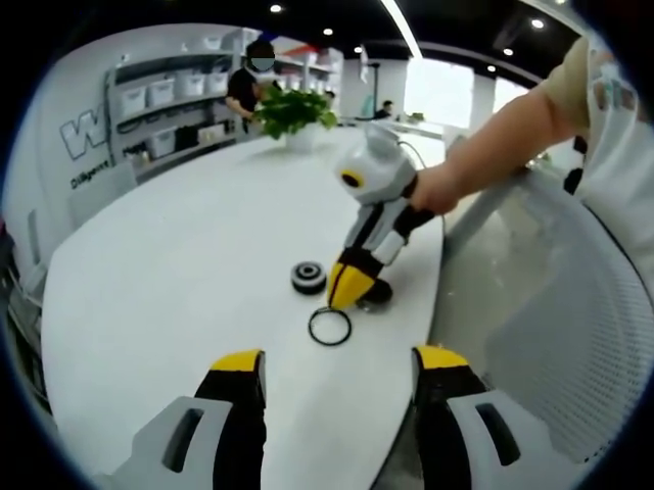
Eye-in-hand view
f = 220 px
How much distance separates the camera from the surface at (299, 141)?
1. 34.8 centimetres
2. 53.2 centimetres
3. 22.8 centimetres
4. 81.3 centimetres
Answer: 4
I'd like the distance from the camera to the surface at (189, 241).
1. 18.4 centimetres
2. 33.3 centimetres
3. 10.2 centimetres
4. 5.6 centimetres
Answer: 2
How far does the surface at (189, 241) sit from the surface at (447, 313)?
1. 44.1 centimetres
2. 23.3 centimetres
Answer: 1
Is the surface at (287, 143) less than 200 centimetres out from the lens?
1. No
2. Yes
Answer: 2
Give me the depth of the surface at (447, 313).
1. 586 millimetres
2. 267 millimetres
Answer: 2
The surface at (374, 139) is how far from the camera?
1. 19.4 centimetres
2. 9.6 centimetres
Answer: 1
